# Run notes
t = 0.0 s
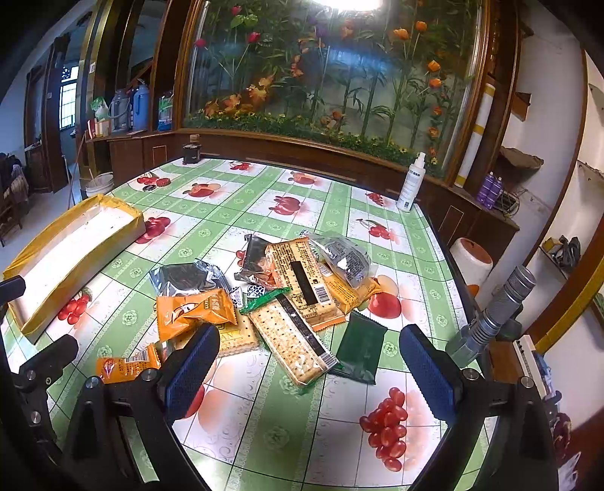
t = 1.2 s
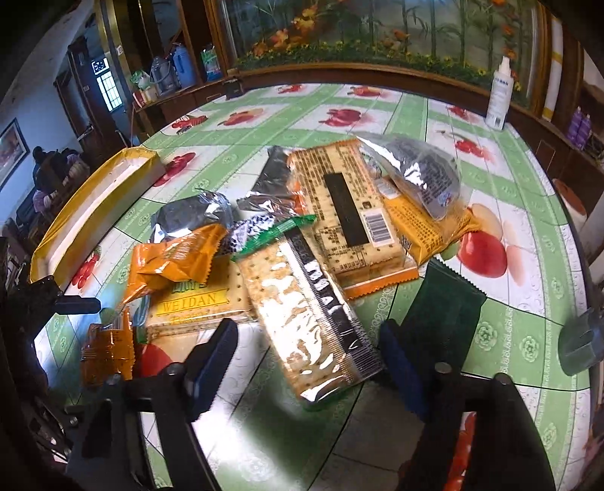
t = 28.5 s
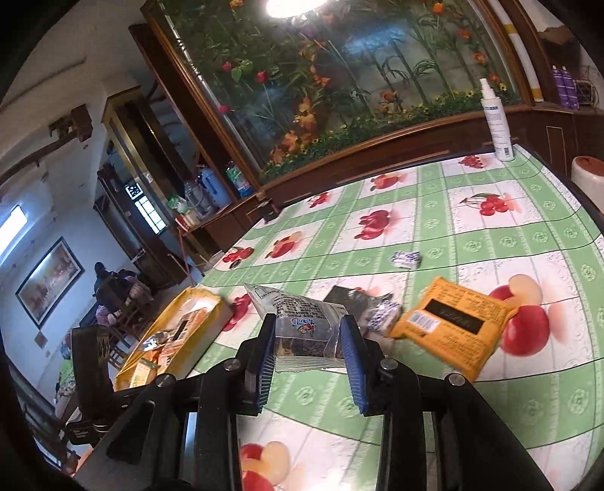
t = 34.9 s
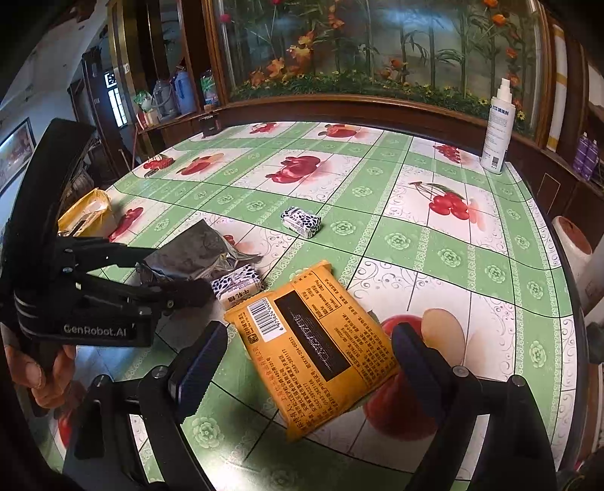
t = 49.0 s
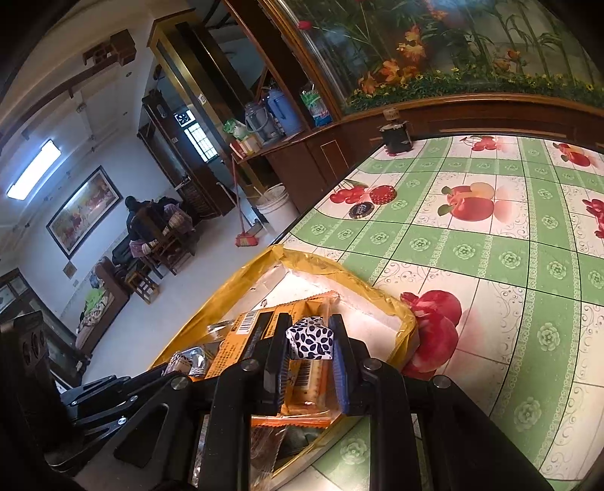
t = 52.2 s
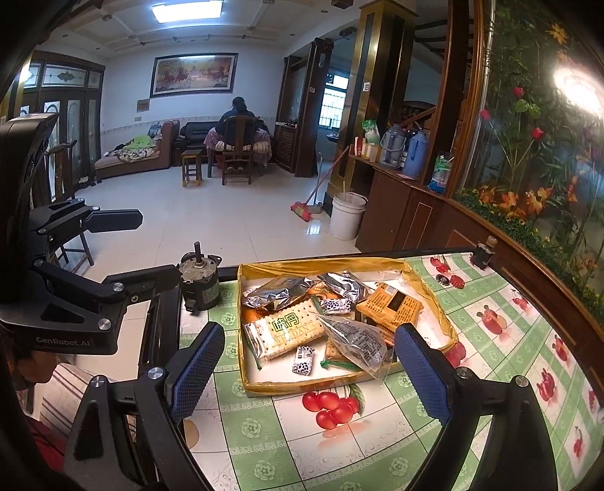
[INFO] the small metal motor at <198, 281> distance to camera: 27.4 cm
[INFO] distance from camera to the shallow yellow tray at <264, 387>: 20.1 cm
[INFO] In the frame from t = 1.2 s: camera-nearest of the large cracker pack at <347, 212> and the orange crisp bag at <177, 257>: The orange crisp bag
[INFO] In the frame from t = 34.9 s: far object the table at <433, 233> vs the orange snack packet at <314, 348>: The table
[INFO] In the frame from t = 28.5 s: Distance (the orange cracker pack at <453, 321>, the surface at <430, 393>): 12.8 cm
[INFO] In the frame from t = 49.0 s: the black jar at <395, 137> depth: 39.8 cm
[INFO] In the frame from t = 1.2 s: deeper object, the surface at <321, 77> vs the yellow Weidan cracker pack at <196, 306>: The surface at <321, 77>
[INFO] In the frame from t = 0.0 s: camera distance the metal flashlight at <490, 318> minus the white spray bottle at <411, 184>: -35.5 cm
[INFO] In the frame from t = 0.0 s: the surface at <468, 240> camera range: 113.5 cm
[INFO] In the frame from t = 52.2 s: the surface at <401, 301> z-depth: 30.4 cm
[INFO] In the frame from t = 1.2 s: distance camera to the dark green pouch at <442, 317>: 12.9 cm
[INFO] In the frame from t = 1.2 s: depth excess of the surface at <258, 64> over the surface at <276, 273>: 87.2 cm
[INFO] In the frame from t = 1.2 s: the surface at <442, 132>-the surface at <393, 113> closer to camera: The surface at <442, 132>
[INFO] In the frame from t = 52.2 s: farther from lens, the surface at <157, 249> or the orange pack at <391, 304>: The surface at <157, 249>
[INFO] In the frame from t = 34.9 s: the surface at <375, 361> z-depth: 10.7 cm
